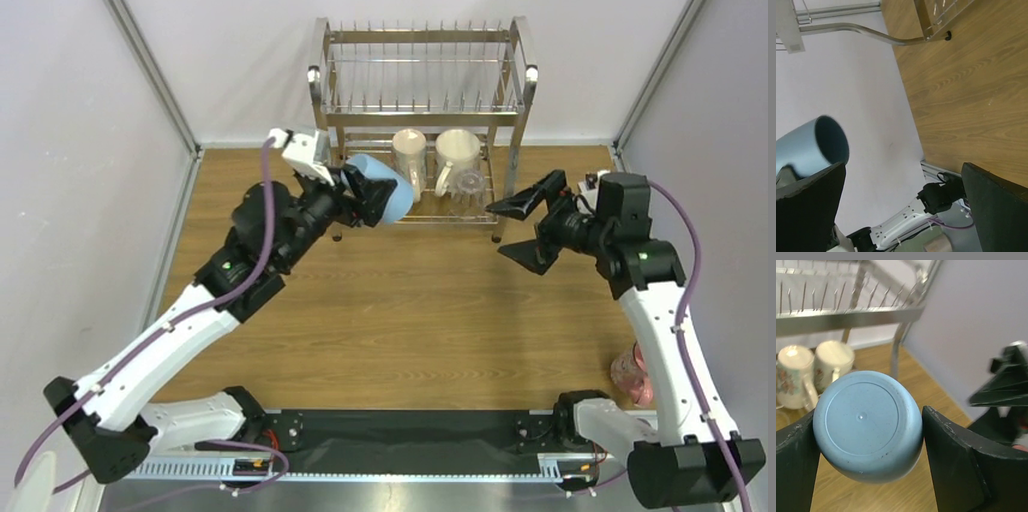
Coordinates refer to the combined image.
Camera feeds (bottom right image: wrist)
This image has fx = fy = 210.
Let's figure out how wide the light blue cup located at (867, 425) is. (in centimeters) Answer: 6.1
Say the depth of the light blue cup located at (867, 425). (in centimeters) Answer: 10.9
